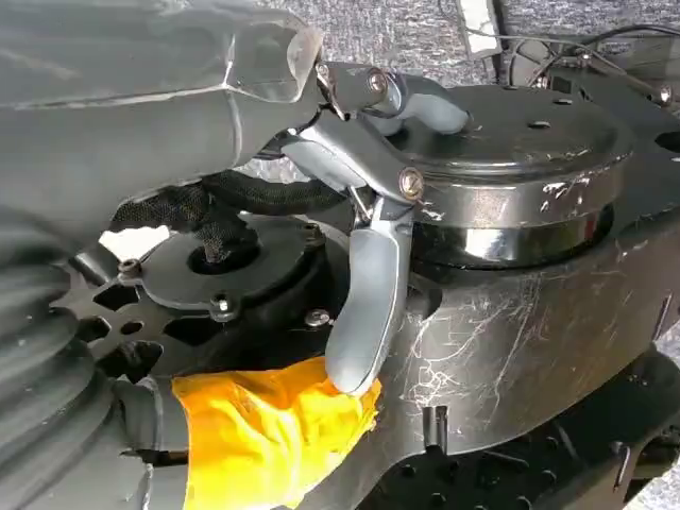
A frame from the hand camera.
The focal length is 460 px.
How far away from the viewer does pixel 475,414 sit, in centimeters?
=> approximately 18.5 cm
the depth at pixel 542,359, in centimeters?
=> approximately 17.9 cm
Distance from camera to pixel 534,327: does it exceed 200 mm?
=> nope
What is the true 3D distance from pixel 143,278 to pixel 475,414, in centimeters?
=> approximately 13.8 cm
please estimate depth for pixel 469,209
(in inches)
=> approximately 5.9 in
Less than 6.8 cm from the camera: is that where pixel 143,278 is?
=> nope
